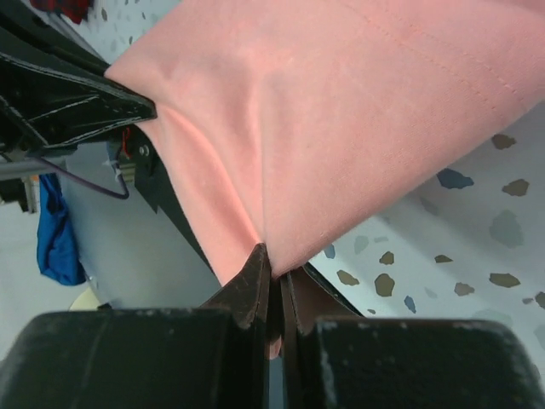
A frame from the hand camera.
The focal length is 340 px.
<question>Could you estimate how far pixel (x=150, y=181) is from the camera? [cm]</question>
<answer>about 43.8 centimetres</answer>
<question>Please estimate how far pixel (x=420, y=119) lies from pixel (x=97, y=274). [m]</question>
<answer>about 0.798 metres</answer>
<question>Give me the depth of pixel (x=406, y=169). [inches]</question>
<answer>about 5.2 inches</answer>
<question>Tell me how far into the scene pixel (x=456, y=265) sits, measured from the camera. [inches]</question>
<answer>about 7.7 inches</answer>
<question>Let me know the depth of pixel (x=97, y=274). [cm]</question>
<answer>about 75.4 centimetres</answer>
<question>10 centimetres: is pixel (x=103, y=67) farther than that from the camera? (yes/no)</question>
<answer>yes</answer>
